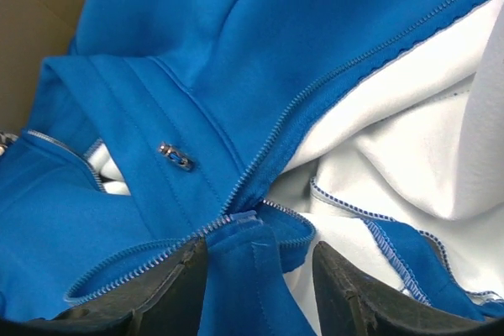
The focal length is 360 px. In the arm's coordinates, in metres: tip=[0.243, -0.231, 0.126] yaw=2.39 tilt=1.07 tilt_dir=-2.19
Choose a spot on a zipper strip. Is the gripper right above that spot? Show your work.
Zipper strip: at (31, 133)
Going straight down, the gripper lands at: (264, 248)
Gap right in the image: about -0.208 m
Gap up in the image: about 0.098 m
Image right, in the arm's axes = (cos(yaw), sin(yaw)) = (cos(2.39), sin(2.39)) = (-0.731, 0.683)
Image up, in the arm's axes = (-sin(yaw), cos(yaw)) = (-0.683, -0.731)
Move = gap right * image right + gap up * image up = -0.208 * (-0.731, 0.683) + 0.098 * (-0.683, -0.731) = (0.085, -0.214) m
Goal = tip + move = (0.243, -0.231) + (0.085, -0.214) = (0.328, -0.445) m
Length of the move = sqrt(0.085^2 + (-0.214)^2) = 0.230 m
Lined up (within 0.02 m)? 0.230 >= 0.02, so no
